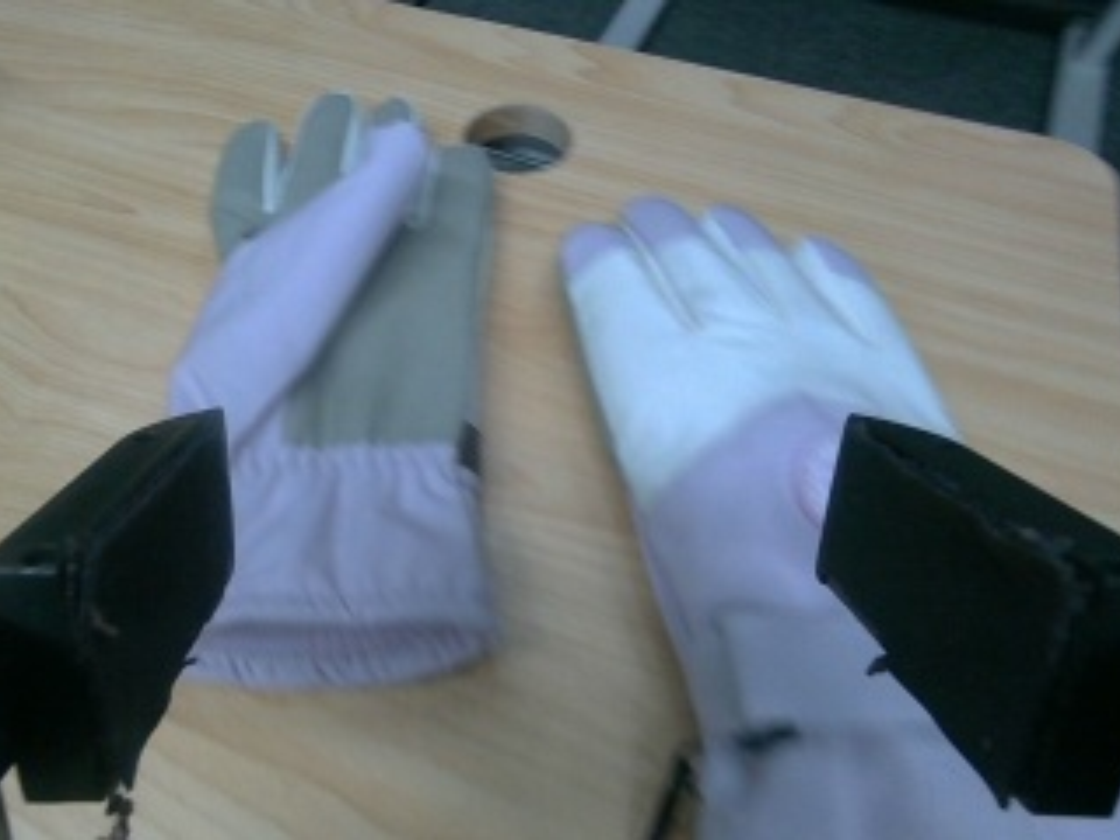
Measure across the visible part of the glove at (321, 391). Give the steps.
Real span ≈ 9.8 cm
Edges: (173, 393), (477, 390)
Span in the image = √((477 − 173)² + (393 − 390)²) = 304 px
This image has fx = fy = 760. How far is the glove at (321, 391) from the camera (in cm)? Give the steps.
Depth = focal length × real span ÷ span in the image = 760 × 9.8 ÷ 304 = 24.5 cm
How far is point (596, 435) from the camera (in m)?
0.266
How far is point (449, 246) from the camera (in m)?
0.285
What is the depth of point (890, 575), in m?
0.081
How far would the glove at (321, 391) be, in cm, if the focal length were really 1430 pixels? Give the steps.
Depth = focal length × real span ÷ span in the image = 1430 × 9.8 ÷ 304 = 46.1 cm
